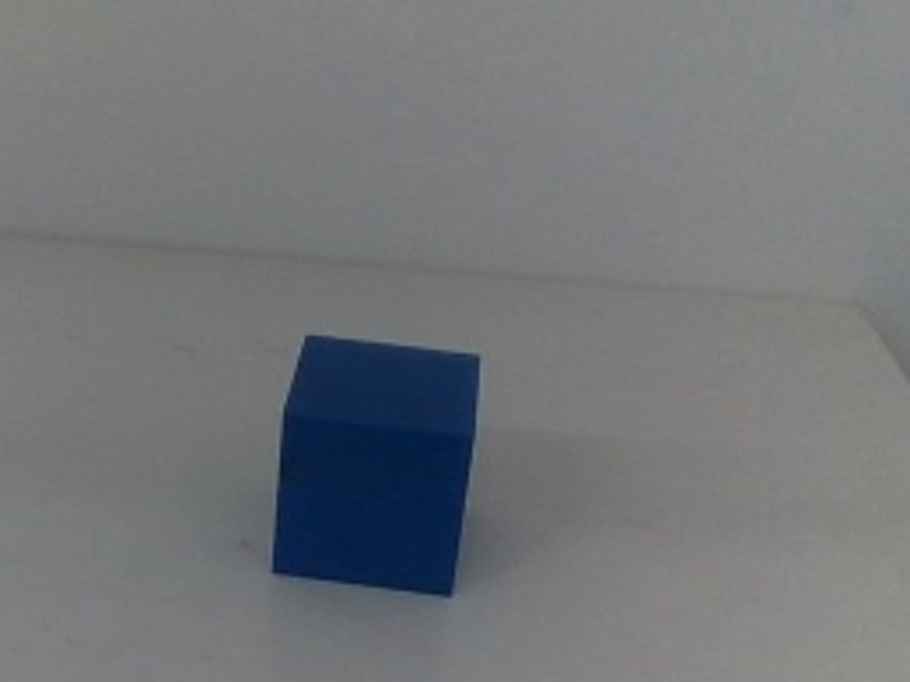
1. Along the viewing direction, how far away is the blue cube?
Roughly 42.9 cm.
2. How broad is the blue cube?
Roughly 4.9 cm.
